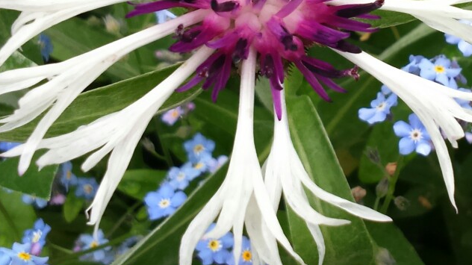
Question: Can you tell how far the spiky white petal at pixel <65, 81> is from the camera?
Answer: 11.2 cm.

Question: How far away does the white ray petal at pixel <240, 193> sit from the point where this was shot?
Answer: 11.3 cm.

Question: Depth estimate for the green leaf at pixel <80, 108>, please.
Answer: 11.7 cm.

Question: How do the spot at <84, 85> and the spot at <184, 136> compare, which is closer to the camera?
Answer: The spot at <84, 85>.

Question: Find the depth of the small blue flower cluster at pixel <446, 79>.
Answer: 12.7 cm.

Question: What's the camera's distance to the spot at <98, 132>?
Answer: 11.4 cm.

